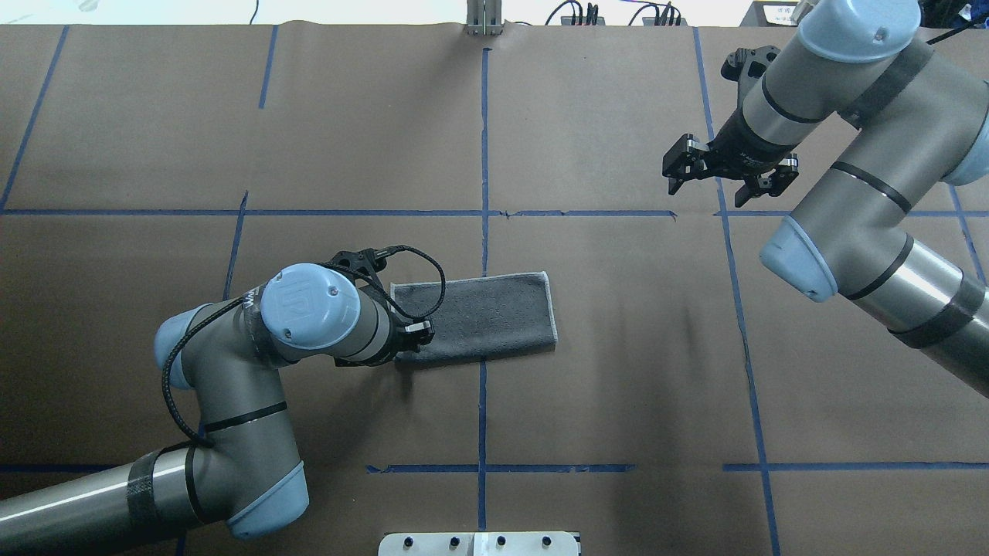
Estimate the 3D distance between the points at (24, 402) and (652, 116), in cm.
108.6
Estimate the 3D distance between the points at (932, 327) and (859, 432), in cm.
39.6
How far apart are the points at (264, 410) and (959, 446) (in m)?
0.926
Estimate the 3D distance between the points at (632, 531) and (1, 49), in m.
1.381
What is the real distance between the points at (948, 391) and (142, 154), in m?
1.344
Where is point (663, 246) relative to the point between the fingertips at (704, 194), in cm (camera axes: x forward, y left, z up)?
14.9, 1.0, -6.3
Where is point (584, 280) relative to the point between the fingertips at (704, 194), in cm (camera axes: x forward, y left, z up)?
12.2, 14.3, -11.8
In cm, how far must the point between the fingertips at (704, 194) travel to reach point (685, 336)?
22.3
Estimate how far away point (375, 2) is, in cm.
120.3
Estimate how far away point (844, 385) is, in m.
0.799
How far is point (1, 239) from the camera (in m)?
0.865
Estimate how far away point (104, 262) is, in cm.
85.9
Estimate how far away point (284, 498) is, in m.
0.499
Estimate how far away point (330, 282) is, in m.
0.481
